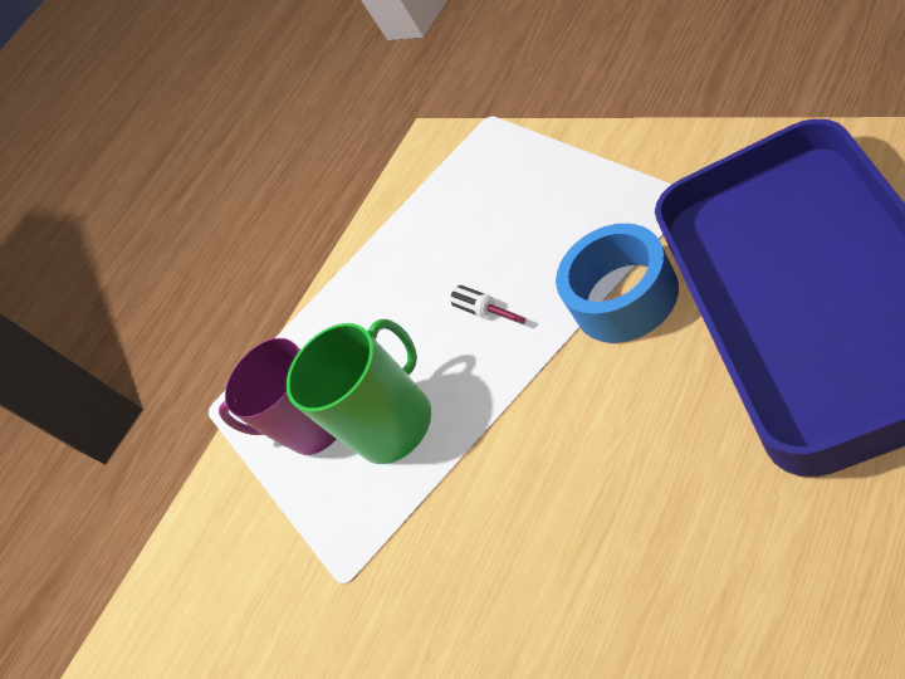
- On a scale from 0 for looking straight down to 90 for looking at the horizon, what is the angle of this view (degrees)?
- 46°
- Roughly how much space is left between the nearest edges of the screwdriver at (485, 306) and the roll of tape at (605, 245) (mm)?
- 46 millimetres
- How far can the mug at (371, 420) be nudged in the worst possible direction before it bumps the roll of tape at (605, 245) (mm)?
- 152 millimetres
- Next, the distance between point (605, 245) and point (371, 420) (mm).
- 271 millimetres
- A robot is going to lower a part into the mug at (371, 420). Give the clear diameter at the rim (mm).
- 87 millimetres
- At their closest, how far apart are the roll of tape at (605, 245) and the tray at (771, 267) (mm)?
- 5 millimetres
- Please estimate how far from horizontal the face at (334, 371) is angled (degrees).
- 89°
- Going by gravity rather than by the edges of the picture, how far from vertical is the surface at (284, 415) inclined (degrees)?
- 2°
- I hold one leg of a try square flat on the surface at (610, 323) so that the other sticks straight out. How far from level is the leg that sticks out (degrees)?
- 0°
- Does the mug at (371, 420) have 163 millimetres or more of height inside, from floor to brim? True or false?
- false
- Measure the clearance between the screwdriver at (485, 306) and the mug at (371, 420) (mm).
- 68 millimetres
